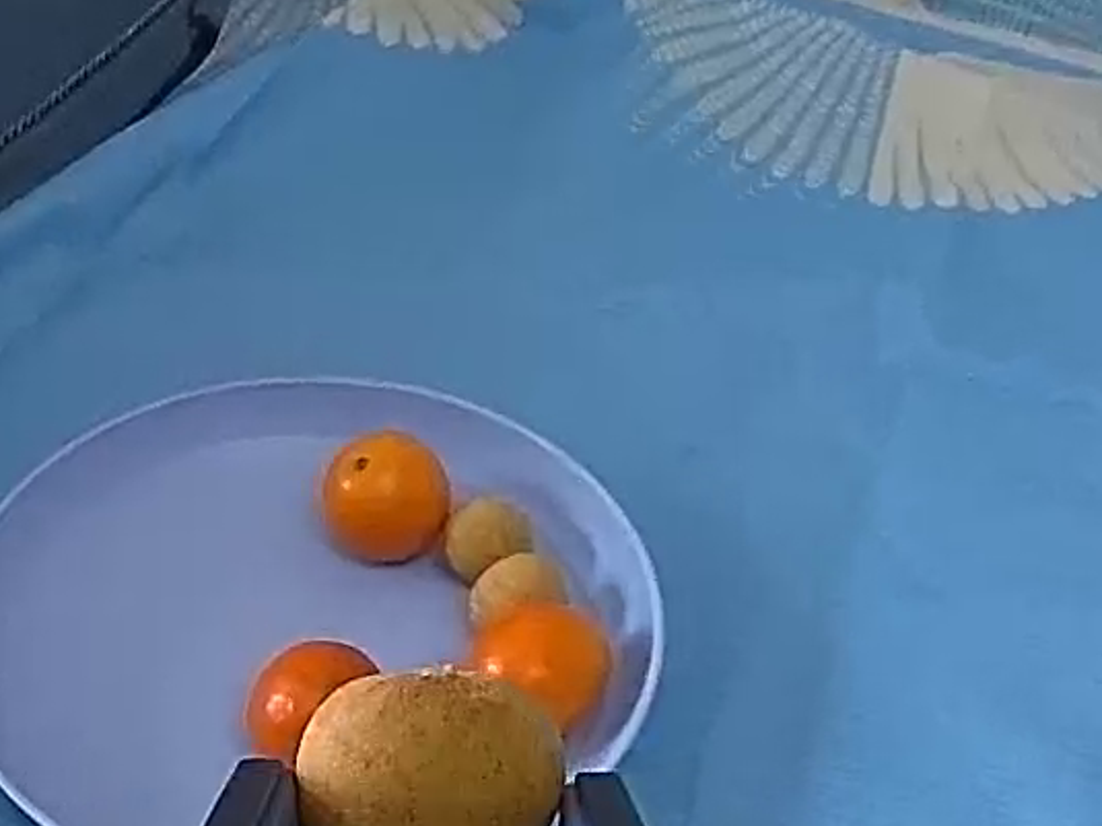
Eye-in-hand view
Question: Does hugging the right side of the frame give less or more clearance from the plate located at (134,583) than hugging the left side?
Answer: more

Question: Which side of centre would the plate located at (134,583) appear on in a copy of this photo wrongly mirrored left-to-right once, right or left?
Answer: right

